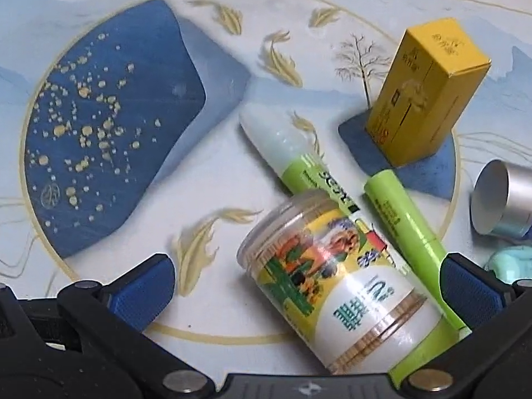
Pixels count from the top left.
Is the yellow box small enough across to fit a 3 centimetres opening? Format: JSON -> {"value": false}
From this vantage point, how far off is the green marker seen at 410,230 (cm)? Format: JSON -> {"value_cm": 18.5}
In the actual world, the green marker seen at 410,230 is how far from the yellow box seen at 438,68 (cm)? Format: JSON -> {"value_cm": 7.3}
